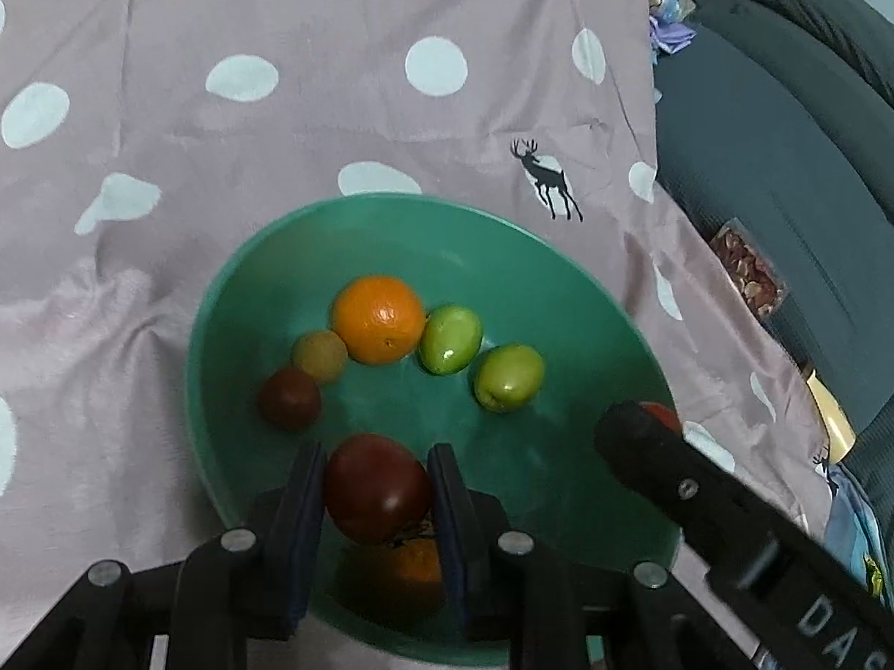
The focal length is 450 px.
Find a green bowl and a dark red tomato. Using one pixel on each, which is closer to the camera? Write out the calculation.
Green bowl: pixel (277, 286), depth ≈ 19.5 cm
Dark red tomato: pixel (374, 485), depth ≈ 10.6 cm
Compare the depths: 10.6 < 19.5
Closer: dark red tomato
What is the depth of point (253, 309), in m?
0.18
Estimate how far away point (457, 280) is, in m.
0.24
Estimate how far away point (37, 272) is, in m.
0.19
